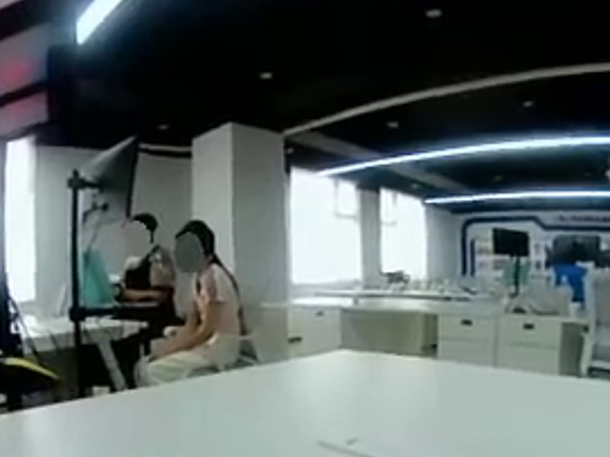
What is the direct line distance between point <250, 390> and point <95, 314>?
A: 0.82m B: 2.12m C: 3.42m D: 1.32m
D
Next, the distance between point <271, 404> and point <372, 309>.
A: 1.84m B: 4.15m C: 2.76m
C
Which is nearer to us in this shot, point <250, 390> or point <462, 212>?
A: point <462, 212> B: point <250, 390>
B
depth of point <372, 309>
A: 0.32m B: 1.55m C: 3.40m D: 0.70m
C
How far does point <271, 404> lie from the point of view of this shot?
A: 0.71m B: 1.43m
A
